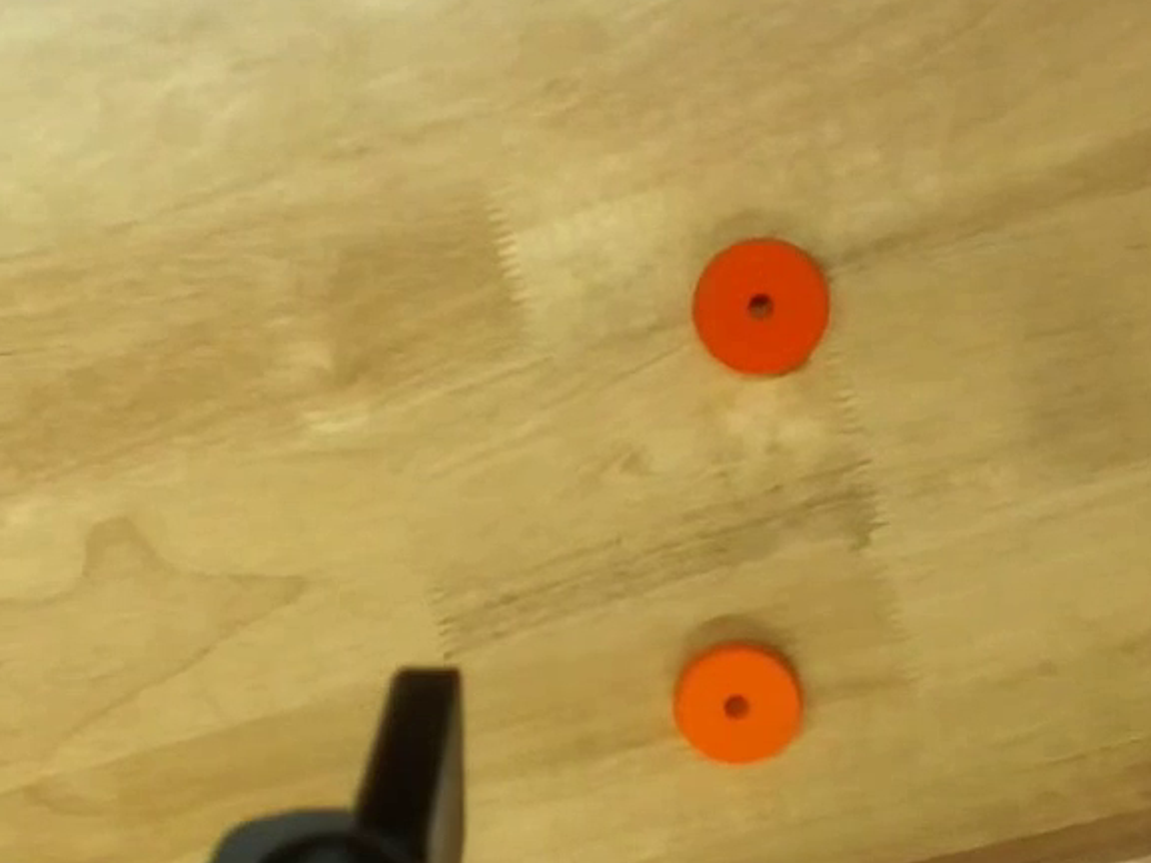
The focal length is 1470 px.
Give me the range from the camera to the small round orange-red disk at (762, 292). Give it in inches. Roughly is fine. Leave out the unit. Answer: 16
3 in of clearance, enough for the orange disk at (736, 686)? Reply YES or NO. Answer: YES
